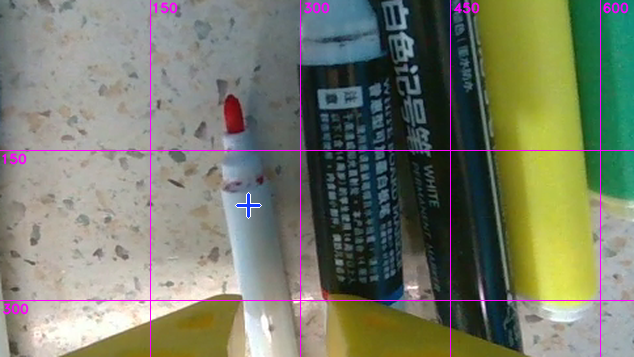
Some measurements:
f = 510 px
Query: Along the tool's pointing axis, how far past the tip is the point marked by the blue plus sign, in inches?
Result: 0.5 inches.
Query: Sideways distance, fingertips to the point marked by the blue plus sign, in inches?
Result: Left 0.3 inches.
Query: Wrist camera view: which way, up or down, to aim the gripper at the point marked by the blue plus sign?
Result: Up.
